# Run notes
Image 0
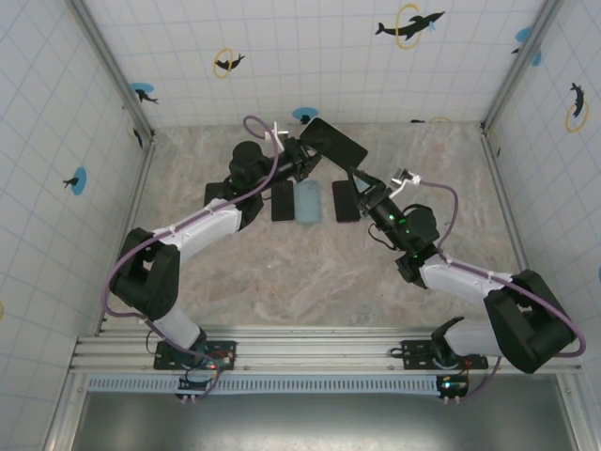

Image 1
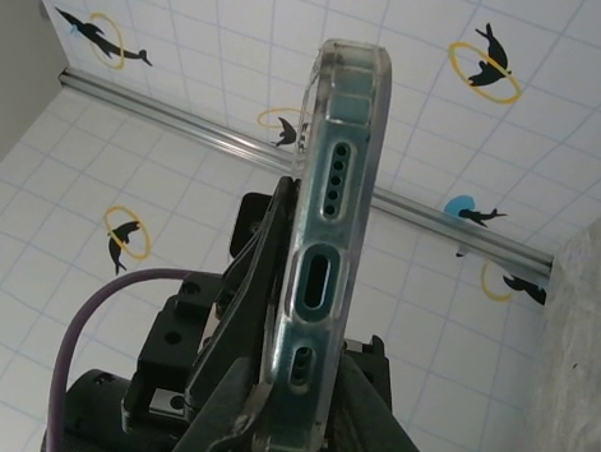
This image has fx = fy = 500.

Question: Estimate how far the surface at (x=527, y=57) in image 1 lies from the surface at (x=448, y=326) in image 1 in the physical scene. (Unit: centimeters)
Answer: 44.0cm.

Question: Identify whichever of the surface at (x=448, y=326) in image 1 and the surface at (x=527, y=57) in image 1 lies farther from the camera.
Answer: The surface at (x=448, y=326) in image 1.

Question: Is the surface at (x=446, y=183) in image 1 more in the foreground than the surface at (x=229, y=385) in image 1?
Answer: No.

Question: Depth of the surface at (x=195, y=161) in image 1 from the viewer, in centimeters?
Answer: 90.8cm.

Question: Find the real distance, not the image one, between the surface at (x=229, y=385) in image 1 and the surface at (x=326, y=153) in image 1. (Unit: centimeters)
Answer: 4.0cm.

